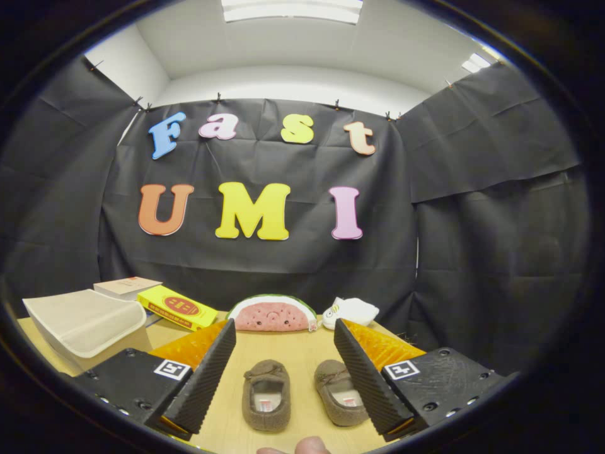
### Measure the spot at pixel column 314, row 184 to the yellow box at column 178, row 307, straight line. Answer in mm.
900 millimeters

### Let me know the depth of the spot at pixel column 292, row 354. Answer in mm.
449 millimeters

### The yellow box at column 178, row 307 and the spot at pixel column 417, row 244: which of them is farther from the lens?
the spot at pixel column 417, row 244

### If you measured straight from the spot at pixel column 186, row 244 to the spot at pixel column 417, row 244 with a ruler, what would you get? Answer in mm.
1234 millimeters

### Which of the spot at pixel column 186, row 244 or the spot at pixel column 314, row 184 is the shorter distance from the camera?
the spot at pixel column 186, row 244

### Depth-wise, how much farther is the spot at pixel column 356, row 164 than the spot at pixel column 449, row 163? Answer in mm.
346 millimeters

### please estimate depth for the spot at pixel column 265, row 204
Answer in mm.
994 millimeters

